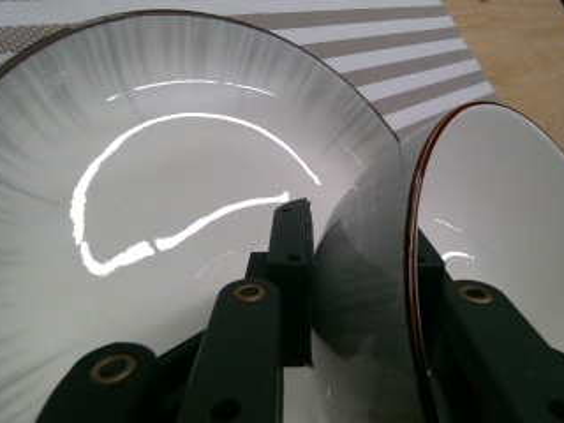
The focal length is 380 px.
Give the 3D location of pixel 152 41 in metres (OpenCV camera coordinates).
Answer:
(-0.048, -0.063, 0.144)

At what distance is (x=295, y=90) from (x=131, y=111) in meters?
0.073

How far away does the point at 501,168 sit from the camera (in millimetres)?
156

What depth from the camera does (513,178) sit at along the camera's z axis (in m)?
0.158

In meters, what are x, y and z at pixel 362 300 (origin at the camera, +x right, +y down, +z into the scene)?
(0.016, 0.018, 0.076)

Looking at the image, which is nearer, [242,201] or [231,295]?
[231,295]

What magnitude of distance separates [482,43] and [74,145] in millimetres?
360

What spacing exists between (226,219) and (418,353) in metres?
0.108

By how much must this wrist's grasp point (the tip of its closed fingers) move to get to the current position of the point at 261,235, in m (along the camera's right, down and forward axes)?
(-0.025, 0.003, 0.050)

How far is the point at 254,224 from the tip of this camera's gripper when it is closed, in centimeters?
5.8

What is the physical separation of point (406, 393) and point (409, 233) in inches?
1.10

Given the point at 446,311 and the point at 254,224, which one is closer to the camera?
the point at 446,311

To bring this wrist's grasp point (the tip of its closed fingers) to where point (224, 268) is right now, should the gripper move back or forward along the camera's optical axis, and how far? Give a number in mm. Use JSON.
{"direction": "forward", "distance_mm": 39}

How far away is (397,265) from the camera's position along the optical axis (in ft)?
0.232

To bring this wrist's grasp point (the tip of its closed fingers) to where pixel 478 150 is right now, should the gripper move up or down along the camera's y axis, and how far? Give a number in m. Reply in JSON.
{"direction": "up", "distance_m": 0.032}

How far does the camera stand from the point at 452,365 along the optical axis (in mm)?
65

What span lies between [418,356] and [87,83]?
0.133 metres

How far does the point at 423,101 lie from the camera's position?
0.863 ft

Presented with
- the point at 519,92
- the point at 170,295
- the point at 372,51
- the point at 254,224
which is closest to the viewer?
the point at 170,295

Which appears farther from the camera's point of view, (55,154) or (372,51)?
(372,51)

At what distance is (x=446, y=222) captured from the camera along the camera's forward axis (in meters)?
0.169

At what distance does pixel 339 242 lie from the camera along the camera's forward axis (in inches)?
3.55

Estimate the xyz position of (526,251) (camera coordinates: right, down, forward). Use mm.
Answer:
(110, 18, 164)

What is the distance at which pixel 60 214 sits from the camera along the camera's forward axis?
128 millimetres

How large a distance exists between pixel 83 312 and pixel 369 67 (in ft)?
0.694

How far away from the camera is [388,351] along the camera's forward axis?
6.8 cm

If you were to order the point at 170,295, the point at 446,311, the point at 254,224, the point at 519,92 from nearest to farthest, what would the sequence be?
the point at 446,311, the point at 170,295, the point at 254,224, the point at 519,92
